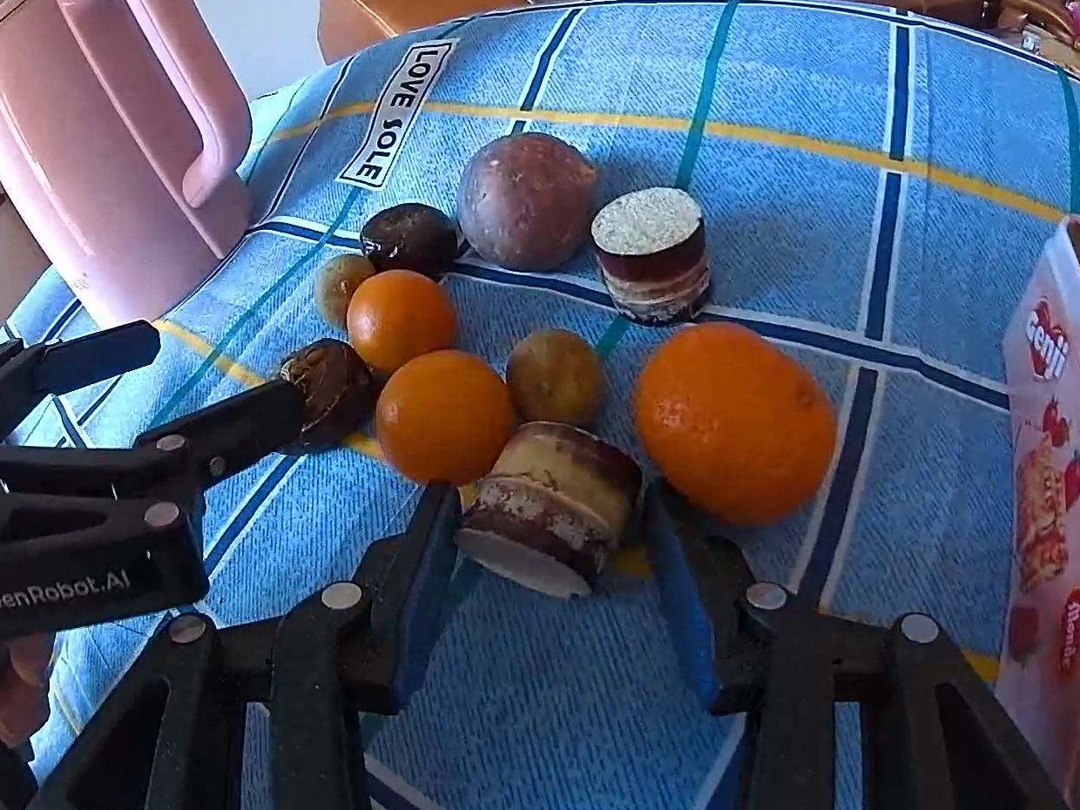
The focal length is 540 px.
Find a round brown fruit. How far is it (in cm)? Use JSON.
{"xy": [553, 366], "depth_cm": 13.6}
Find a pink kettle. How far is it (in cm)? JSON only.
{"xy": [108, 170], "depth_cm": 19.8}
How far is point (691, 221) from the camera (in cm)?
14.6
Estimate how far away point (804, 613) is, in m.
0.068
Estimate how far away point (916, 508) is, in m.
0.106
